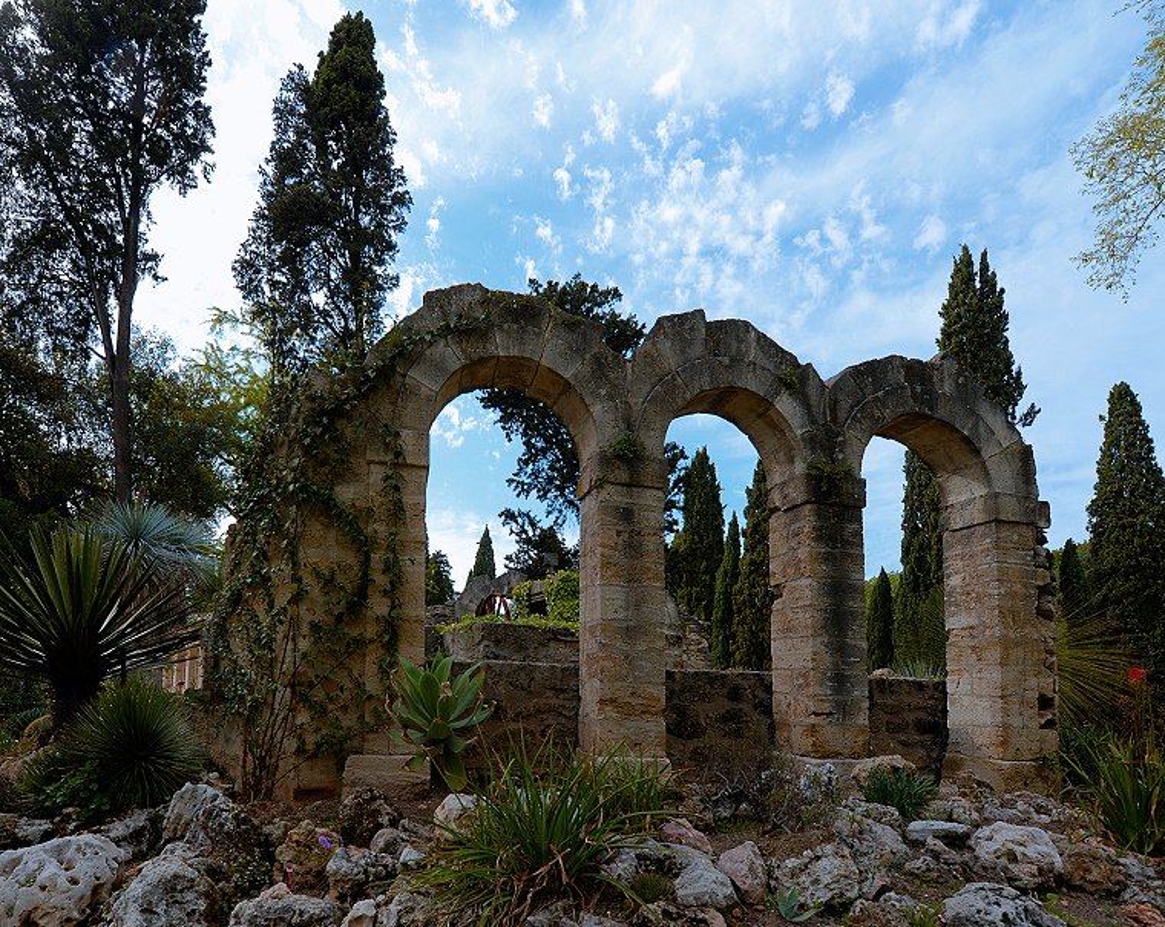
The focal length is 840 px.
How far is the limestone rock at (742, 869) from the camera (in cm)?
444.9
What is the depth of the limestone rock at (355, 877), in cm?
436.3
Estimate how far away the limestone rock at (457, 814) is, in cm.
471.9
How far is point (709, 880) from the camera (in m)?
4.102
